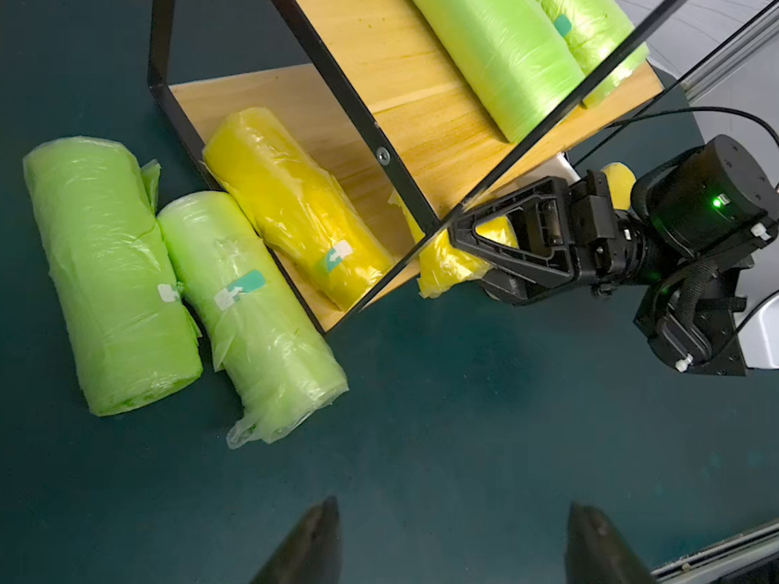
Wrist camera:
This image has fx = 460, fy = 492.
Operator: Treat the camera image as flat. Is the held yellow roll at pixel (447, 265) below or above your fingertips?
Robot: Above.
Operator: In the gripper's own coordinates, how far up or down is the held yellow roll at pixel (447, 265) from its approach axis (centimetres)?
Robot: Down 3.2 centimeters.
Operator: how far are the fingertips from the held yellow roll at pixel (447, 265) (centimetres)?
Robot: 18.6 centimeters.
